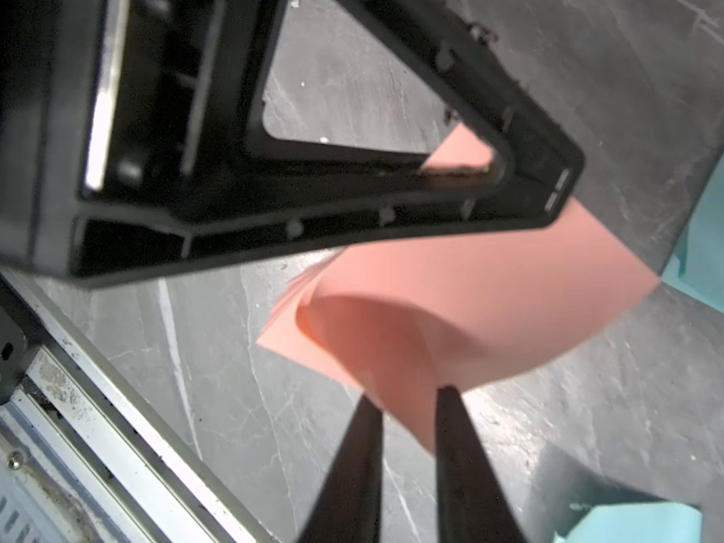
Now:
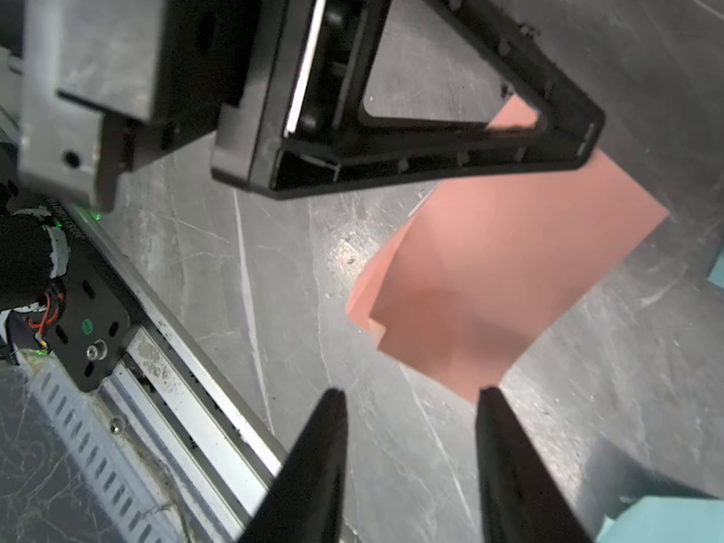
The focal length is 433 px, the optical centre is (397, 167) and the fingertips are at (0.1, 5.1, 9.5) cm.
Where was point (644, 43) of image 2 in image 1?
[598, 26]
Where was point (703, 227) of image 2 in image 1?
[656, 224]
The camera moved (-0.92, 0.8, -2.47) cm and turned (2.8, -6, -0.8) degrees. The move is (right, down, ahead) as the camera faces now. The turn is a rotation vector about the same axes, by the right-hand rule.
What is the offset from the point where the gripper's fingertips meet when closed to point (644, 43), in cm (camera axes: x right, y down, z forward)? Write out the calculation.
Match in image 1: (598, 26)
Lens distortion: small
With the camera's turn undone = (598, 26) rotated by (-2.8, 6, 0.8) degrees = (655, 45)
Shift in x = 655 − 644 = 11 px
Pixels from centre = 655 − 397 = 258 px
Depth = (focal length × move right − pixels from centre × move ahead) ÷ shift = (433 × (-0.92) − 258 × (-2.47)) ÷ 11 = (-398.36 − (-637.26)) ÷ 11 = 238.9 ÷ 11 = 21.7 cm
Right of the camera ≈ 12.3 cm
Down from the camera ≈ -5.8 cm
Offset = (right, down, depth) − fingertips = (12.3, -5.8, 21.7) − (0.1, 5.1, 9.5) = (12.2, -10.9, 12.2) cm
Is that point where the fingertips would close? no
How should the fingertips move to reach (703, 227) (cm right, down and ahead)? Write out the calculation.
Match in image 1: (656, 224)
Lens distortion: small
With the camera's turn undone = (656, 224) rotated by (-2.8, 6, 0.8) degrees = (723, 255)
Shift in y = 255 − 227 = 28 px
Pixels from centre = 255 − 167 = 88 px
Depth = (focal length × move down − pixels from centre × move ahead) ÷ shift = (433 × 0.8 − 88 × (-2.47)) ÷ 28 = (346.4 − (-217.36)) ÷ 28 = 563.76 ÷ 28 = 20.1 cm
Right of the camera ≈ 14.1 cm
Down from the camera ≈ 2.6 cm
Offset = (right, down, depth) − fingertips = (14.1, 2.6, 20.1) − (0.1, 5.1, 9.5) = (14.0, -2.5, 10.6) cm
Is that point where the fingertips would close? no
